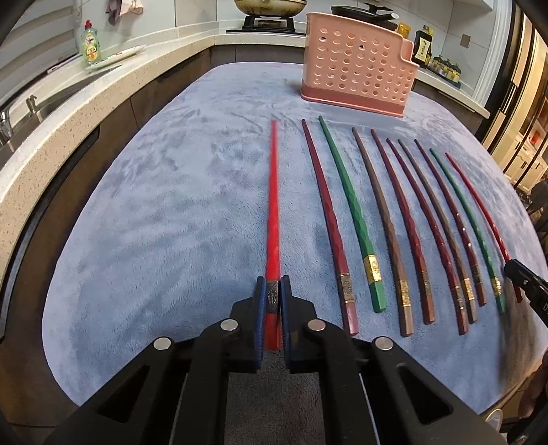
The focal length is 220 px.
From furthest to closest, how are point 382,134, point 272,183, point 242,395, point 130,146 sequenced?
point 382,134 → point 130,146 → point 272,183 → point 242,395

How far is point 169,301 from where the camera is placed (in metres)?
0.12

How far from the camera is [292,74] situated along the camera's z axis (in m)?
0.38

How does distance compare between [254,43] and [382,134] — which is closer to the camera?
[382,134]

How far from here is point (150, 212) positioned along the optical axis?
0.16 m

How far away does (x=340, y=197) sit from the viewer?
17.6cm

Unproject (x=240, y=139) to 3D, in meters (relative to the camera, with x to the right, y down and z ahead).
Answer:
(-0.035, -0.088, 0.218)

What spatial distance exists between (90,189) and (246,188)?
0.24 meters

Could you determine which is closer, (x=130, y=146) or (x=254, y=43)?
(x=130, y=146)

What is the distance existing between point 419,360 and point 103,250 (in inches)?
9.50

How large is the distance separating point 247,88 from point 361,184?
26.5 centimetres

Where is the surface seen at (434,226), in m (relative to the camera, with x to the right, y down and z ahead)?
(0.145, 0.003, 0.159)

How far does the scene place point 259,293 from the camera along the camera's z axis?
4.06 inches

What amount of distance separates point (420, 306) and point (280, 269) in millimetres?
104

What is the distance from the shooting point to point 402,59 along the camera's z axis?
0.22 metres

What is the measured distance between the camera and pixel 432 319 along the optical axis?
4.30 inches

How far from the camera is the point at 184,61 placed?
0.40 metres

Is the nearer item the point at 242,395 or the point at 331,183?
the point at 242,395

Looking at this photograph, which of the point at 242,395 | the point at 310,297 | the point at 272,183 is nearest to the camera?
the point at 242,395

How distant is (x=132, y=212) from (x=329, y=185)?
0.17 meters

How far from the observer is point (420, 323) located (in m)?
0.11

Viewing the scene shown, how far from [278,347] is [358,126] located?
27.1cm

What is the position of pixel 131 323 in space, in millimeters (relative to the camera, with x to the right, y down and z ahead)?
(-89, 63, 105)
